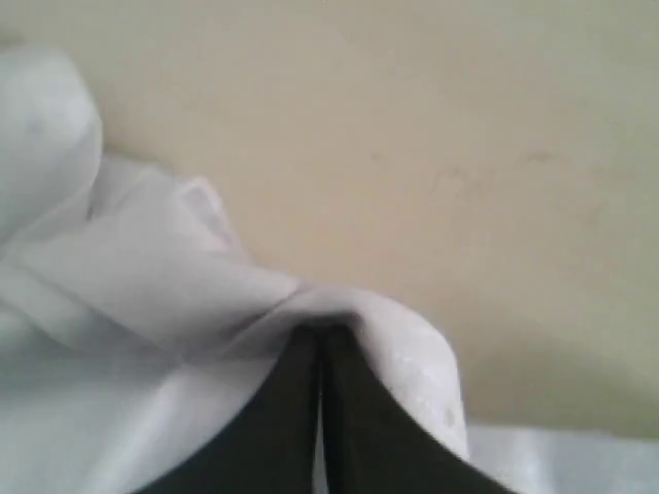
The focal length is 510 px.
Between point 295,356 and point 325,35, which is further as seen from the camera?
point 325,35

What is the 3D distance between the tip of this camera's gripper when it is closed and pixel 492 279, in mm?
90

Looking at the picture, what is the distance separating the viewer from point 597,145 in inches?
8.05

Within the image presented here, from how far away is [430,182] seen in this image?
0.200 m

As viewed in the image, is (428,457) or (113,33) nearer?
(428,457)

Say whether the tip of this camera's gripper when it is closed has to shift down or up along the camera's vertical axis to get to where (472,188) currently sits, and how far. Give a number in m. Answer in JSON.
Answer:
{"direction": "up", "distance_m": 0.047}

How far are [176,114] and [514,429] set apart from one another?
0.172m

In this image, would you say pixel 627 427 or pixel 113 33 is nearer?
pixel 627 427

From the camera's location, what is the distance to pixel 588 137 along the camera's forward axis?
0.674ft

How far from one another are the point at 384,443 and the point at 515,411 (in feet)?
0.375

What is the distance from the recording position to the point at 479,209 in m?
0.196

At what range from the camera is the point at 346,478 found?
0.066 m

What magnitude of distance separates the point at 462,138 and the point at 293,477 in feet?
0.560

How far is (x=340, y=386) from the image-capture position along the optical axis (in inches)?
3.48

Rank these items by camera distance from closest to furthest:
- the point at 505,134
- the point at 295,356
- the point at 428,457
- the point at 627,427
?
1. the point at 428,457
2. the point at 295,356
3. the point at 627,427
4. the point at 505,134

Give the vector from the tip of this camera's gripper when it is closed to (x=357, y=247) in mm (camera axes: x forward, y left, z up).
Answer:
(70, -12, 24)

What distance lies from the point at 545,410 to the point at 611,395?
0.075ft

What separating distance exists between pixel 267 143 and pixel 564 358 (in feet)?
0.445

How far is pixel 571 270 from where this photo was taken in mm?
187

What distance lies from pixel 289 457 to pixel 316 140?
0.510 feet

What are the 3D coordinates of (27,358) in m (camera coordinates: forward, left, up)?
(0.145, 0.085, -0.037)

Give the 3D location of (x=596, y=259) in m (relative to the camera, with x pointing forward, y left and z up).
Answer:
(0.188, -0.098, -0.012)

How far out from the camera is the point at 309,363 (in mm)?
95

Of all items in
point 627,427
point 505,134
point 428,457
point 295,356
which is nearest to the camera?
point 428,457

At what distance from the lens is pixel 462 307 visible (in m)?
0.182

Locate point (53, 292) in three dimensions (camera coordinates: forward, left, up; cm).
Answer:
(14.6, 7.9, -1.9)

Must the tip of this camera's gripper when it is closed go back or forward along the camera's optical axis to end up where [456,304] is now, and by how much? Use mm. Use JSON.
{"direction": "forward", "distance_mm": 62}
